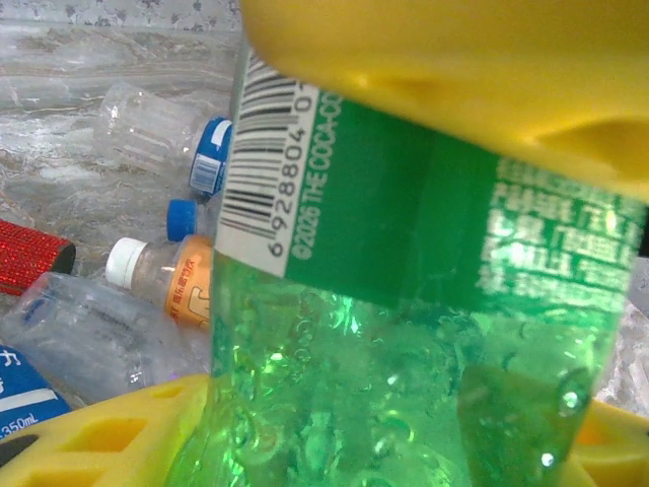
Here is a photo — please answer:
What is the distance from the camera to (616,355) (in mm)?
427

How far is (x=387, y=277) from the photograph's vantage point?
5.8 centimetres

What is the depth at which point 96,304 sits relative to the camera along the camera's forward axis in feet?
0.671

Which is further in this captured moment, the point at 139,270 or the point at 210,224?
the point at 210,224

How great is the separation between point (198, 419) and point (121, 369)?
0.150 meters

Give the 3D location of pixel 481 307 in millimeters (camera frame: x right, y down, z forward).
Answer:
(22, 9, 56)

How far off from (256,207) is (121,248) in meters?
0.208

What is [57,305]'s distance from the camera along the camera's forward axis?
19.9cm

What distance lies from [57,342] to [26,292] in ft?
0.108

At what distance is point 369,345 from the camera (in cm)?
6.0

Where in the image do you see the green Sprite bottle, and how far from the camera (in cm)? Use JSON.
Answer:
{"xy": [406, 335], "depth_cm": 5.9}

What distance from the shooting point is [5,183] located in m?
0.276

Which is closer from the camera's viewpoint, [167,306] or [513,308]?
[513,308]

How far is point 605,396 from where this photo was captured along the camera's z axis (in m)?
0.382

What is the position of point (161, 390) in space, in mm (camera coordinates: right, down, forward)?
(-34, 30, 80)

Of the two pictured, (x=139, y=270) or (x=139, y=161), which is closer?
(x=139, y=270)

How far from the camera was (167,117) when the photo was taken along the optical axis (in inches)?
11.54

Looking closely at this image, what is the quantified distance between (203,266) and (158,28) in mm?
384
